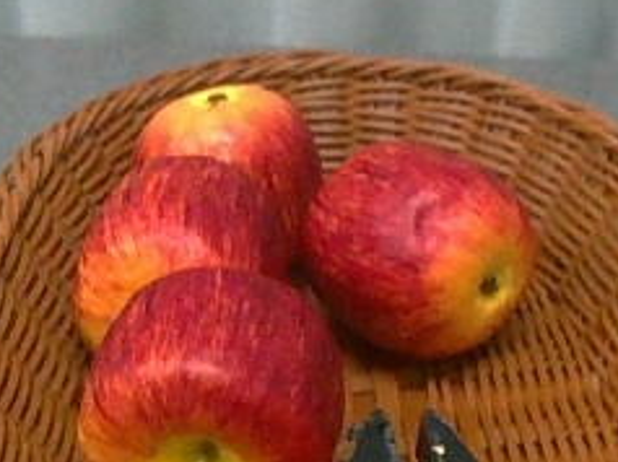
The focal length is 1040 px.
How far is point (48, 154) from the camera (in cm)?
36.4
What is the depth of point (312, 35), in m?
0.66
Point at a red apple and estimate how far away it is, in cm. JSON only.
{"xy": [183, 208], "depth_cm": 30.5}
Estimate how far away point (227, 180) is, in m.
0.32
